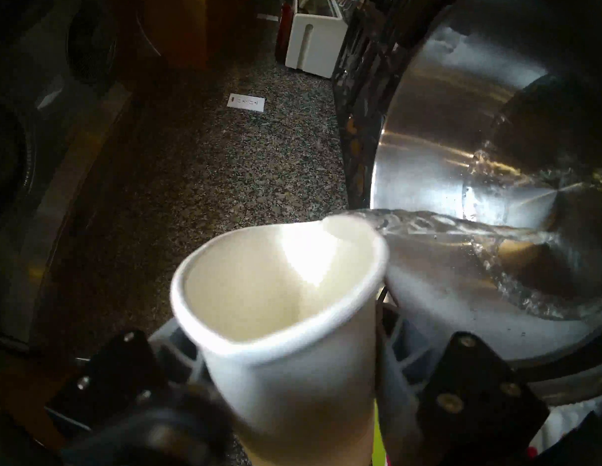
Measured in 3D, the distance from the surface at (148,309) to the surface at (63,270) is 19.7 cm.
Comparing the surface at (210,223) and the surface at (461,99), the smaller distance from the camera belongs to the surface at (461,99).
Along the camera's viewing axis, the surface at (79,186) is 41.9 cm out.
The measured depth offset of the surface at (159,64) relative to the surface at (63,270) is 29.9 cm.
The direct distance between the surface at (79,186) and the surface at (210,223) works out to 28.3 cm.
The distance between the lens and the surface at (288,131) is 70.0 cm.
